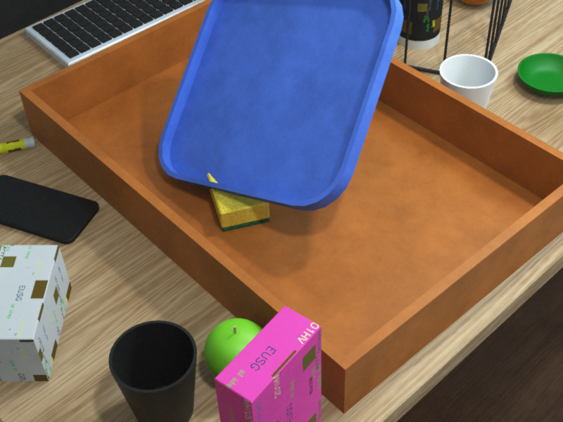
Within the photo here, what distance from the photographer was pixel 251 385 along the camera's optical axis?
2.291 ft

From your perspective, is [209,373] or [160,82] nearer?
[209,373]

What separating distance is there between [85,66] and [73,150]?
14.7 cm

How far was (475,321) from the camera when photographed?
3.169 feet

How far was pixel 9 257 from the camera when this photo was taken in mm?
955

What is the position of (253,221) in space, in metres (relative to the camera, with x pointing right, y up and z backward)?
(-0.033, -0.013, -1.071)

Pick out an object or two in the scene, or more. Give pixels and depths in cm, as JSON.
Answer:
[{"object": "bowl", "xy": [542, 73], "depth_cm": 127.0}, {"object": "box", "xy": [31, 310], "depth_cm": 90.2}]

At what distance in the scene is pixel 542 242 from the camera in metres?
1.025

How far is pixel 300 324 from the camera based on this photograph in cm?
73.9

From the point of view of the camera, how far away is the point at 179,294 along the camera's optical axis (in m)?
1.006

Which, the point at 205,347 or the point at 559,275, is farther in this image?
the point at 559,275

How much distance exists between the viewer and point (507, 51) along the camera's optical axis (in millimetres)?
1317

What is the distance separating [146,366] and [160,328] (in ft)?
0.167

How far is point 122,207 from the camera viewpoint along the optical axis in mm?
1081

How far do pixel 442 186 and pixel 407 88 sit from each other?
5.98 inches

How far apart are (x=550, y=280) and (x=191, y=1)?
108.1 cm

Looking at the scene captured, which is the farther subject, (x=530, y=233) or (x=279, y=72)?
(x=279, y=72)

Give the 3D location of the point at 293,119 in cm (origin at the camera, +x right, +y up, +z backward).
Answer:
(1.4, 10.7, -104.6)
